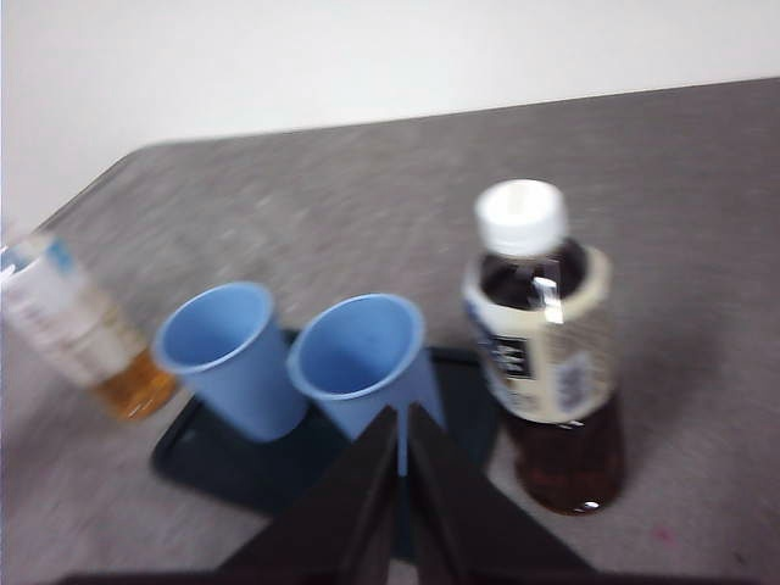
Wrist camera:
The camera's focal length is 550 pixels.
If the gripper drifted off the dark tea bottle at <538, 287> and ended up over the blue cup at <221, 341>, which way did it drift, right or left?
Answer:
Left
If objects are stored in an array ordered by image column, with index 0 at the left, which gets index 0: the blue cup at <221, 341> or the dark tea bottle at <538, 287>?
Answer:
The blue cup
Would a student be correct in claiming the camera is closer to the dark tea bottle at <538, 287> than to the blue cup at <221, 341>?
Answer:
Yes
If this were one lens of a stereo pair, which would show the larger disparity between left and right images: the dark tea bottle at <538, 287> or the blue cup at <221, 341>?
Answer:
The dark tea bottle
